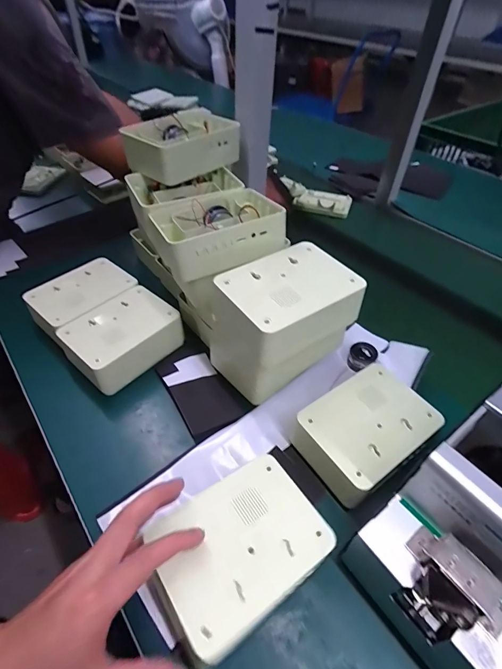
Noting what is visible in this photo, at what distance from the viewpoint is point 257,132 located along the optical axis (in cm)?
51.2

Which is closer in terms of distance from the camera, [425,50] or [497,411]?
[497,411]

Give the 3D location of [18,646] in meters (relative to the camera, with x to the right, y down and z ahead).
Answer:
(-0.145, 0.196, 0.226)

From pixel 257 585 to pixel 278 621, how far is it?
0.214ft

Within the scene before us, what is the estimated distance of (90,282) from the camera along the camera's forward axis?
22.18 inches

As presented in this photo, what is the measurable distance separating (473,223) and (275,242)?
2.384 feet

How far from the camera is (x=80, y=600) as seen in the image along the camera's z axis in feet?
0.770

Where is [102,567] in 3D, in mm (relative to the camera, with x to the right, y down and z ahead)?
(-105, 164, 254)

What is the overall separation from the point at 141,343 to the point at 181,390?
0.080 meters

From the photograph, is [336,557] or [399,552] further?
[336,557]

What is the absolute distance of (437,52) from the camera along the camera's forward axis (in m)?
0.671

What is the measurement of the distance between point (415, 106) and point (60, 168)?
85.6 cm

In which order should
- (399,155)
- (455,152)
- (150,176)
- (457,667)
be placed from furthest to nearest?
(455,152) > (399,155) > (150,176) > (457,667)

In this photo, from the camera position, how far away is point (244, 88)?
464 mm

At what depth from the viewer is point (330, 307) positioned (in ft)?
1.181

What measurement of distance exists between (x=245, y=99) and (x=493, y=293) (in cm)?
75.4

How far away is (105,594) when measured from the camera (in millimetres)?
237

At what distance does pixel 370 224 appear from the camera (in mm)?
941

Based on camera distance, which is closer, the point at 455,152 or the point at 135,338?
the point at 135,338

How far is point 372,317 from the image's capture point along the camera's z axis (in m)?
0.930

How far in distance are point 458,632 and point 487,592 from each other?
34 millimetres

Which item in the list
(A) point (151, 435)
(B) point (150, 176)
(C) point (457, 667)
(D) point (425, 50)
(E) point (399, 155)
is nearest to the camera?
(C) point (457, 667)

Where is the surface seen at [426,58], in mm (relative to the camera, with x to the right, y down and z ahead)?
(327, -516, 673)
